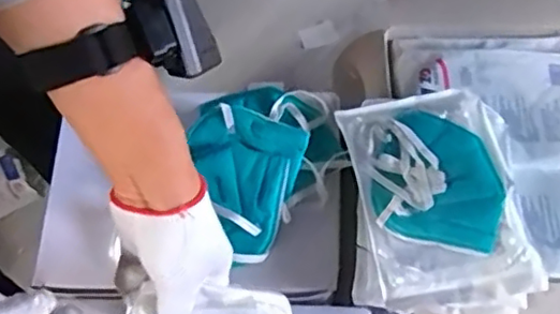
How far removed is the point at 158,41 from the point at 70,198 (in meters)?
0.269

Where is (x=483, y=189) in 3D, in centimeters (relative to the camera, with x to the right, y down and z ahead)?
(16.5, 2.6, 51.9)

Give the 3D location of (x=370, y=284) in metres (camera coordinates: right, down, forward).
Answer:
(0.072, 0.101, 0.509)

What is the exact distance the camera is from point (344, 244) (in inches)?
21.43

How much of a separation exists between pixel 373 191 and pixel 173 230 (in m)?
0.203

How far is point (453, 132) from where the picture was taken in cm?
55.6

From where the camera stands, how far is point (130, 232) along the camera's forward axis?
41.6 cm

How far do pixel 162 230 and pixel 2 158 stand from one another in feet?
2.976

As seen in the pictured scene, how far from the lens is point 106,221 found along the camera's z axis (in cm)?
57.9

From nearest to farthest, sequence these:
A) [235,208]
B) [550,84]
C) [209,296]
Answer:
[209,296]
[235,208]
[550,84]

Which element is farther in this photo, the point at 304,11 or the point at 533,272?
the point at 304,11

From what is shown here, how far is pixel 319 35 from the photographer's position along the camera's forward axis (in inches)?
49.49

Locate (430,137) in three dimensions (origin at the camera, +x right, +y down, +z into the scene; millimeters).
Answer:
(130, -17, 552)

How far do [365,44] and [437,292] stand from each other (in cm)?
27.2

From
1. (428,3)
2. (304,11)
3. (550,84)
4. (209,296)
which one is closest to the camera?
(209,296)

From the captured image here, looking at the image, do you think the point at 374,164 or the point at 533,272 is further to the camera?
the point at 374,164

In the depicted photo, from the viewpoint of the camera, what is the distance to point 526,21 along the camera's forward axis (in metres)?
0.637

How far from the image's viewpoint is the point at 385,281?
0.501 metres

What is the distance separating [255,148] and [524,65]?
0.891 feet

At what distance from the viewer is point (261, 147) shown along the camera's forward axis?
561 millimetres

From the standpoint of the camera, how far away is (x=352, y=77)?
0.651m

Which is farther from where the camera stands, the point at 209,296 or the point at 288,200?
the point at 288,200

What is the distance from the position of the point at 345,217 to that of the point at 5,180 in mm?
848
